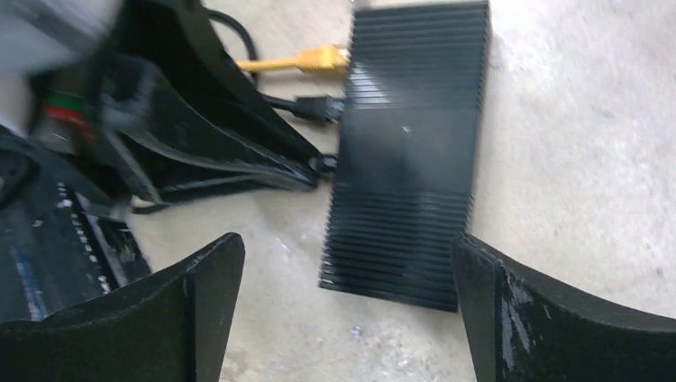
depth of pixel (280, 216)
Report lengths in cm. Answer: 23.0 centimetres.
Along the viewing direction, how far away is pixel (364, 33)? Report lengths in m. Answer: 0.200 metres.
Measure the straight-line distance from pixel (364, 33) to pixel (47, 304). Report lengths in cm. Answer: 29.2 centimetres.
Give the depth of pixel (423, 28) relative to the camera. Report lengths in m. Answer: 0.188 metres.
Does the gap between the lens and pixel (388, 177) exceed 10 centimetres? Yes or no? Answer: Yes.
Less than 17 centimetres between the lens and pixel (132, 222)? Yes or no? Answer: No.
